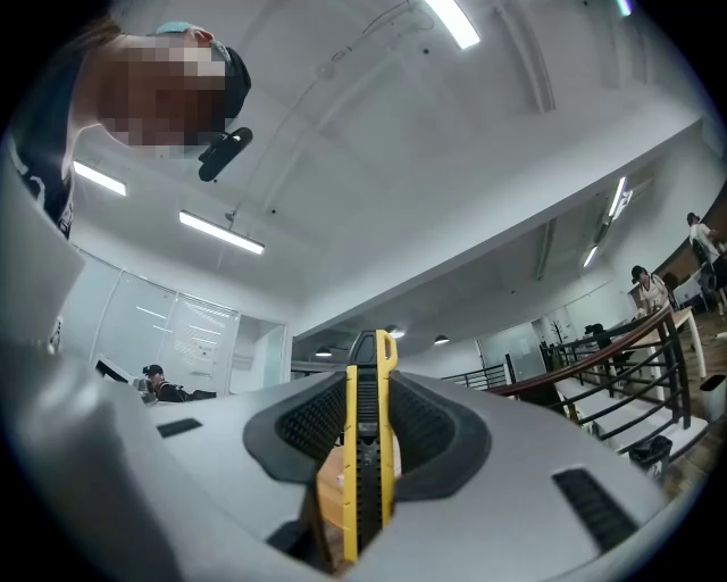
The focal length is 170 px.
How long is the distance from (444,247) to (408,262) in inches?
16.59

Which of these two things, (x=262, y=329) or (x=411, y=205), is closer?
(x=411, y=205)

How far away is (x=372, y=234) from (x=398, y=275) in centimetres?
92.8

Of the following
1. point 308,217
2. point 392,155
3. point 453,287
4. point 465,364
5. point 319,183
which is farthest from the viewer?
point 465,364

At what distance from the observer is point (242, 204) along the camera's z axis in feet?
7.626

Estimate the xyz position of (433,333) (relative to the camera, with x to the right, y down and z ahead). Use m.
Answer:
(2.756, 1.815, 6.650)

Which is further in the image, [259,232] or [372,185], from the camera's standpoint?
[259,232]

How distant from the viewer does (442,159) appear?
1.929 metres

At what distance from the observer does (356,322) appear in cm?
633.7

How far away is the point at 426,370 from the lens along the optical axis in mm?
6963

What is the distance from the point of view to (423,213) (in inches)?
74.95

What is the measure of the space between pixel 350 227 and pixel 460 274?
3216mm

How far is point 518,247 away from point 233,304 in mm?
6393

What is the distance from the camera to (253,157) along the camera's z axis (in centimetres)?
177.6

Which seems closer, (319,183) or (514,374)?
(319,183)

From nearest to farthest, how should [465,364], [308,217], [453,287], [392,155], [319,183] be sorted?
1. [392,155]
2. [319,183]
3. [308,217]
4. [453,287]
5. [465,364]

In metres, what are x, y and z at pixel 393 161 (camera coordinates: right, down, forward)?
(0.393, -1.815, 2.106)

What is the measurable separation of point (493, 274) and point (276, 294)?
5.690 metres

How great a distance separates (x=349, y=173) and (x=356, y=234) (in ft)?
3.165

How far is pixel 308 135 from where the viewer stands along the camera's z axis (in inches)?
67.51

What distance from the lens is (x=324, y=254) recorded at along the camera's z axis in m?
3.427

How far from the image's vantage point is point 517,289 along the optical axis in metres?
4.874

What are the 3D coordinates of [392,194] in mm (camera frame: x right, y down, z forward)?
(409, -1460, 2447)
